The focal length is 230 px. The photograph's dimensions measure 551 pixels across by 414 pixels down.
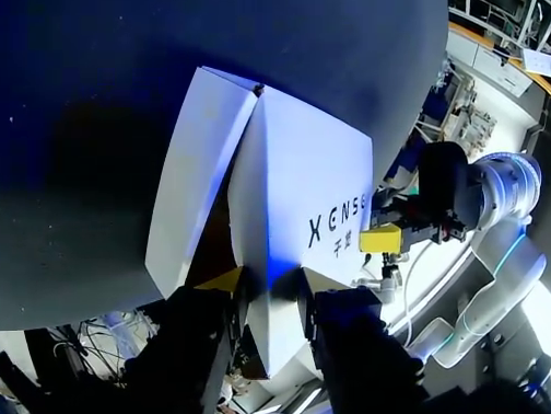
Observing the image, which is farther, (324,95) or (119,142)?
(324,95)

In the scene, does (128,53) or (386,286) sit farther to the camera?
(386,286)

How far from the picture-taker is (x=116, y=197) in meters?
0.108

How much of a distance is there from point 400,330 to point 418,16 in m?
5.582

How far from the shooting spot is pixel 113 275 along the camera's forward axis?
0.138 m

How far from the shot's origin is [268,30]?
0.106 meters

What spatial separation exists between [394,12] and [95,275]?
1.268 feet

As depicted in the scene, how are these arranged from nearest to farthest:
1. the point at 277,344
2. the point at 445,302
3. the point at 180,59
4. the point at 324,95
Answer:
the point at 180,59
the point at 277,344
the point at 324,95
the point at 445,302

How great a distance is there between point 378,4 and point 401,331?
222.34 inches

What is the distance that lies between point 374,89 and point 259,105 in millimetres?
241

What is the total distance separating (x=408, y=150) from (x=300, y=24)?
14.713 feet

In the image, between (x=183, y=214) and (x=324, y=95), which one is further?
(x=324, y=95)

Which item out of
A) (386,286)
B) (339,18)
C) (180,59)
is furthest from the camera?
(386,286)

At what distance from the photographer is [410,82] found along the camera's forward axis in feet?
1.109

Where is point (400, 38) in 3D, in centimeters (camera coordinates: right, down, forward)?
(17.2, -22.1, 21.6)

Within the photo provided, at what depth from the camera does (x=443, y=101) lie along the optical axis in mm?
3077

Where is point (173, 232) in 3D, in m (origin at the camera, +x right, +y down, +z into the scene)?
(-0.054, 0.014, 0.113)

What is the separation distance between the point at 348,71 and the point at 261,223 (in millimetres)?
182

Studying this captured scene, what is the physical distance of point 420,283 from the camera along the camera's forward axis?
393.0 centimetres

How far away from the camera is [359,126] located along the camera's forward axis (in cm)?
27.6

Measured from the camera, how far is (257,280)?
98 millimetres

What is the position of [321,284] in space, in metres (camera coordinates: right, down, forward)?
(0.018, 0.031, 0.088)

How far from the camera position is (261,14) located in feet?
0.313
